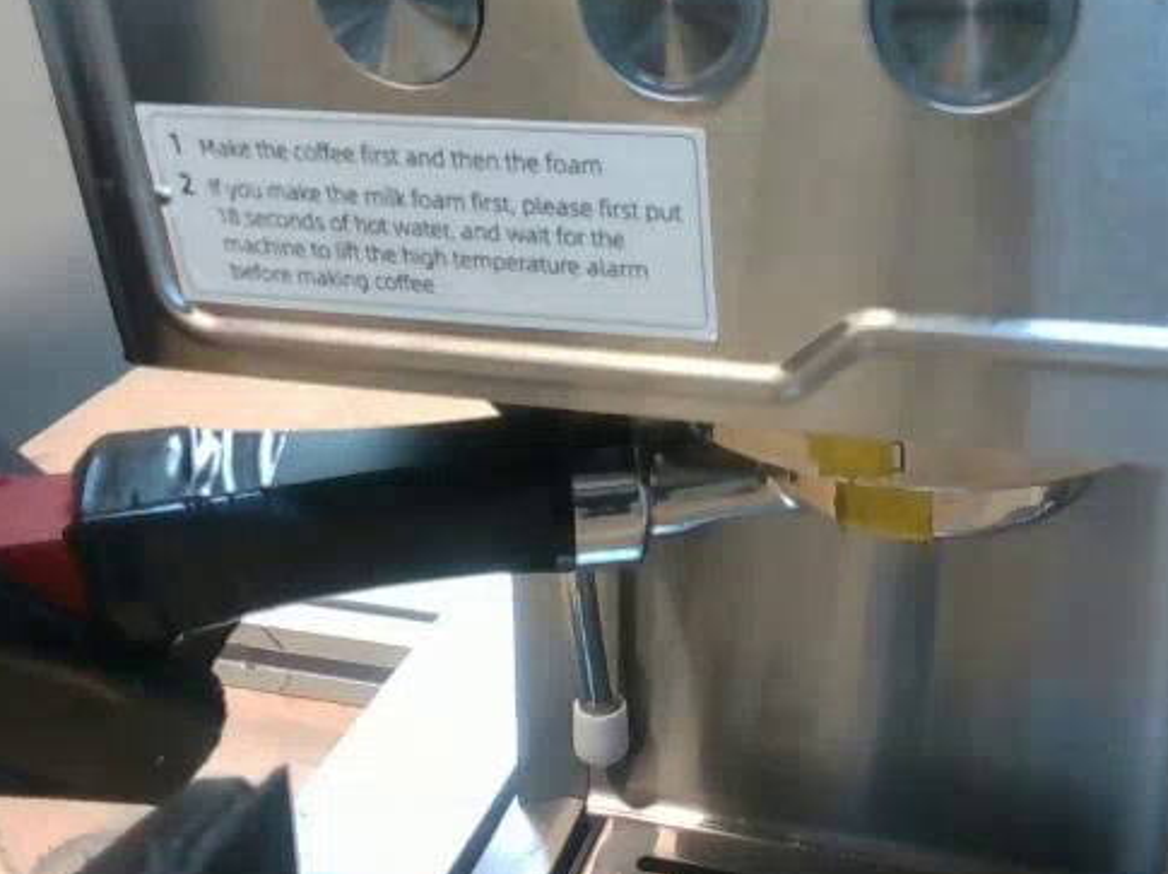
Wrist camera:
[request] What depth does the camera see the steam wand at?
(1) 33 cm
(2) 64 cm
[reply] 1
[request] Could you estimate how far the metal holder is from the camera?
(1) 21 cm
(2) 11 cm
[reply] 1
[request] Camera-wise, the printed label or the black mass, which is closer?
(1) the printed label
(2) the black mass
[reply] 1
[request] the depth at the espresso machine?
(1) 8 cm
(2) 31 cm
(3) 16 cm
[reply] 2
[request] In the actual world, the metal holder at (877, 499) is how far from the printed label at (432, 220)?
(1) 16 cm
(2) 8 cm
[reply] 2
